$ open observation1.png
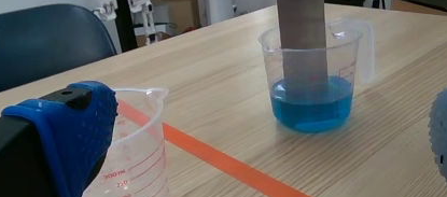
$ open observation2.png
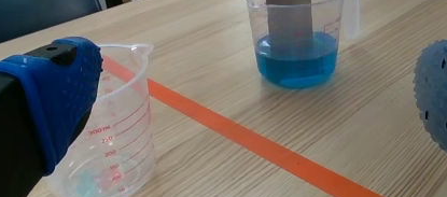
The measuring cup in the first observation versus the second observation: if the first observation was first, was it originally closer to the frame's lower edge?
Yes
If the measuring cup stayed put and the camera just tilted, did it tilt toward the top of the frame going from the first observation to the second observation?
No
